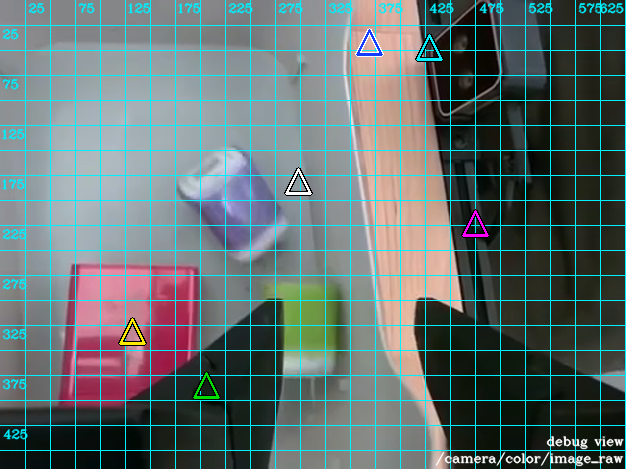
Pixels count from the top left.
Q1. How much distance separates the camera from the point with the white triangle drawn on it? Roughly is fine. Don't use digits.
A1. twenty centimetres

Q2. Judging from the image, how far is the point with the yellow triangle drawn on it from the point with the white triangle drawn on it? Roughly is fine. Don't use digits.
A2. ten centimetres

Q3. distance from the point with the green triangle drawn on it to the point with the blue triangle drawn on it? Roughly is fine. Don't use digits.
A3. twenty-one centimetres

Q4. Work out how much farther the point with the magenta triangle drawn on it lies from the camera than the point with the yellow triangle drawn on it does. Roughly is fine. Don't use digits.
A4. eight centimetres

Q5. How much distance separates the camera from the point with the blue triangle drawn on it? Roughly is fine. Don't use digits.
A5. twenty-three centimetres

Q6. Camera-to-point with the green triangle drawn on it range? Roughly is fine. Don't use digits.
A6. six centimetres

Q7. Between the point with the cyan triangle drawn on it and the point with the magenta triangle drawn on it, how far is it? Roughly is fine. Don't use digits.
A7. ten centimetres

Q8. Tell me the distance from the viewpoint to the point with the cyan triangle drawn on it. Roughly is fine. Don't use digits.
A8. twenty-four centimetres

